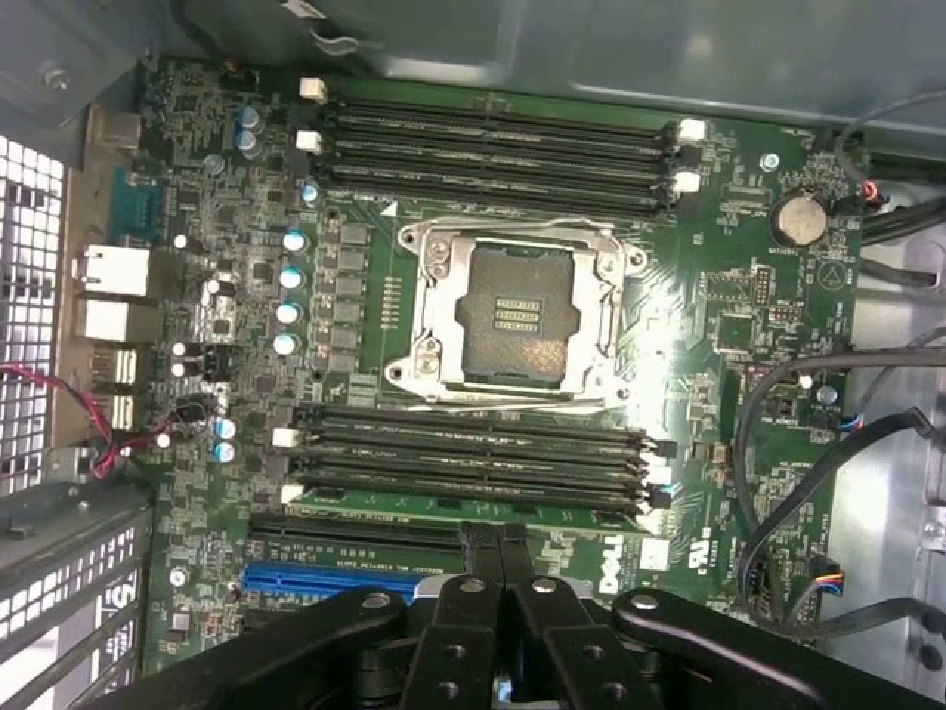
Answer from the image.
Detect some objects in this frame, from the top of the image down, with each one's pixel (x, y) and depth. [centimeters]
1. black memory slot: [525, 124], 23.7 cm
2. silver cylindrical capacitor: [247, 142], 23.3 cm
3. black memory slot: [487, 144], 23.7 cm
4. black memory slot: [543, 178], 23.8 cm
5. black memory slot: [395, 187], 23.8 cm
6. silver cylindrical capacitor: [184, 243], 22.6 cm
7. black cable: [906, 278], 26.1 cm
8. silver cylindrical capacitor: [215, 286], 22.7 cm
9. green motherboard: [427, 309], 23.8 cm
10. silver cylindrical capacitor: [287, 314], 23.3 cm
11. silver cylindrical capacitor: [286, 343], 23.3 cm
12. silver cylindrical capacitor: [179, 349], 22.7 cm
13. black cable: [893, 357], 19.7 cm
14. silver cylindrical capacitor: [188, 369], 23.0 cm
15. black memory slot: [312, 414], 23.2 cm
16. black cable: [837, 456], 23.6 cm
17. black memory slot: [386, 462], 23.9 cm
18. black memory slot: [424, 537], 23.6 cm
19. blue expansion slot: [259, 576], 23.4 cm

